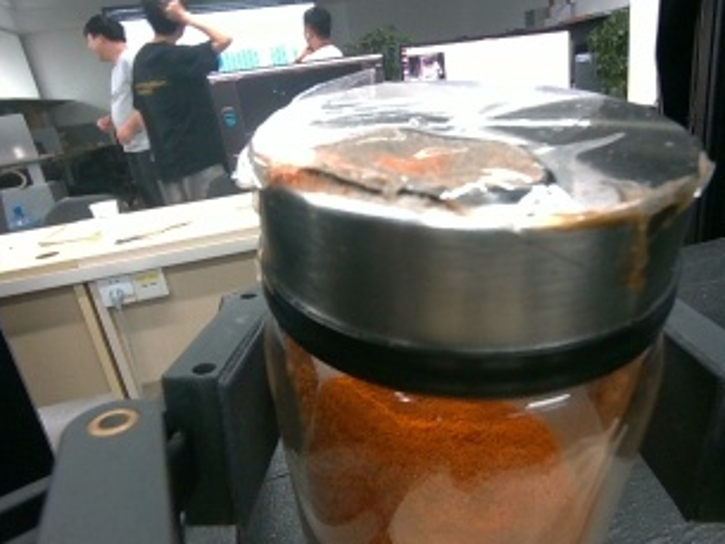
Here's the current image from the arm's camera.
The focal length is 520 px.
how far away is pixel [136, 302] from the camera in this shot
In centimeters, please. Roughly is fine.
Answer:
Around 138 centimeters
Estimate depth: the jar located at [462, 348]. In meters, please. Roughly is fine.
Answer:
Around 0.06 meters
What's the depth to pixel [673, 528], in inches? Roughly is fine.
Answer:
Around 5 inches
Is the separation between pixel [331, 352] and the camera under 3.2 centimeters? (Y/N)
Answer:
N
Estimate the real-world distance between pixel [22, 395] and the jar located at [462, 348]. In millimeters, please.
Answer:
Around 1279 millimeters
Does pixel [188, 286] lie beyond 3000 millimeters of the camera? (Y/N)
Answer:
N
